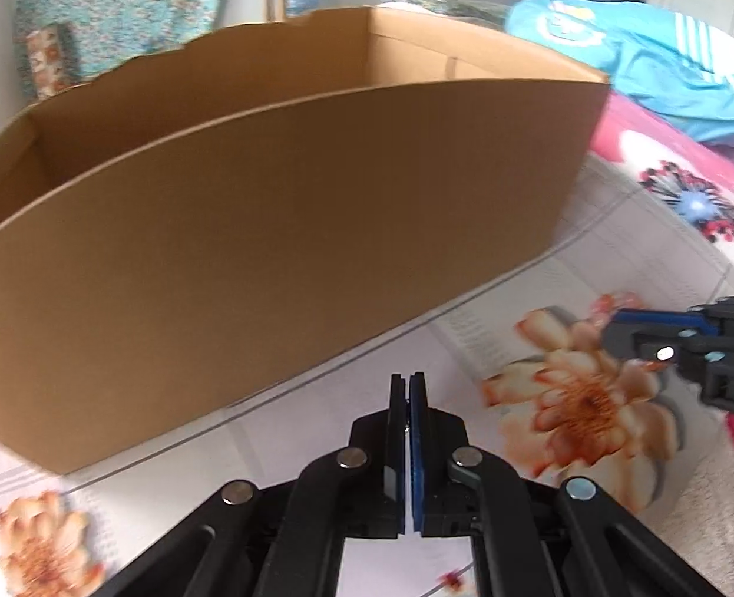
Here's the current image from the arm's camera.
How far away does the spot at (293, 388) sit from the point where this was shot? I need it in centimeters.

16.1 centimeters

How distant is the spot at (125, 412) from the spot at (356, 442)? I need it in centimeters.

10.2 centimeters

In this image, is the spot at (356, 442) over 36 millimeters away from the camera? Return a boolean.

True

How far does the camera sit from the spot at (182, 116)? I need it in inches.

9.5 inches

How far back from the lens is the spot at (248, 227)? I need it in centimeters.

9.4 centimeters

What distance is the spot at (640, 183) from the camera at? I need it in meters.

0.266 meters

